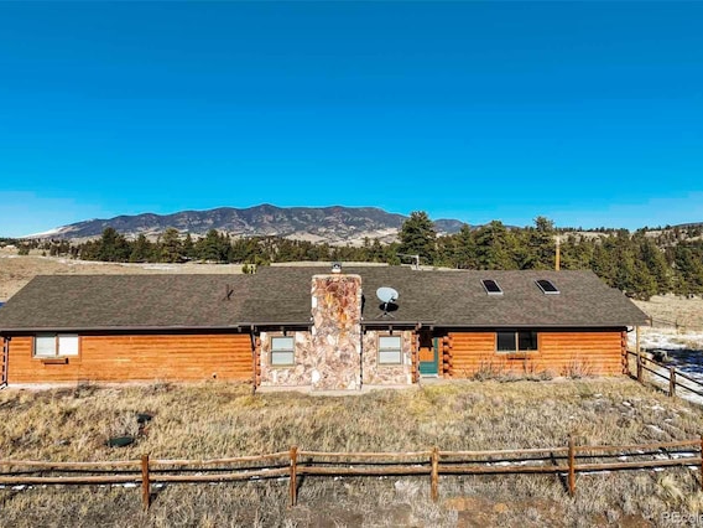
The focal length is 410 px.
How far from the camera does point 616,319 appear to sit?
63.6 feet

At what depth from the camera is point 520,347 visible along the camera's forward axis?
19.5 meters

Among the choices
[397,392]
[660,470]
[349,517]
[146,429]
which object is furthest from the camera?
[397,392]

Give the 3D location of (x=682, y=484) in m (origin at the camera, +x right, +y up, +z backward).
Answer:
(7.76, -5.16, -9.84)

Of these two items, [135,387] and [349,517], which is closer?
[349,517]

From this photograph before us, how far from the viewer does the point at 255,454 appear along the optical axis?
36.1 feet

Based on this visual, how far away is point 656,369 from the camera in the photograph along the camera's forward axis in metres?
20.5

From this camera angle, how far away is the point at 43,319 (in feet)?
59.0

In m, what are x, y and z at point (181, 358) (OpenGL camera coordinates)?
(-7.64, -4.26, -18.48)

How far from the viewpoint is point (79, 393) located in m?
16.8

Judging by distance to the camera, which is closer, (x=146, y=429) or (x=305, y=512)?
(x=305, y=512)

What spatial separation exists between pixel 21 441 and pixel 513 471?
44.6ft

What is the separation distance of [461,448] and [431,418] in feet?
7.84

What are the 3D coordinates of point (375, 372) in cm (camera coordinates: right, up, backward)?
(104, -471, -1801)

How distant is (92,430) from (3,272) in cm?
6602

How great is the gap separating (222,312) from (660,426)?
1700cm

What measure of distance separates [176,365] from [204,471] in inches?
356

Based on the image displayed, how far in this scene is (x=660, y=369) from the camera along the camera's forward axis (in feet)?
67.5

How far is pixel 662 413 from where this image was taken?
14.4m

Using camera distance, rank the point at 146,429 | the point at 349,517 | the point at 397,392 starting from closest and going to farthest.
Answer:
the point at 349,517
the point at 146,429
the point at 397,392

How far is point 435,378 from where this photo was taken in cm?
1912

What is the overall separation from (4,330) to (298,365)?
1253 cm
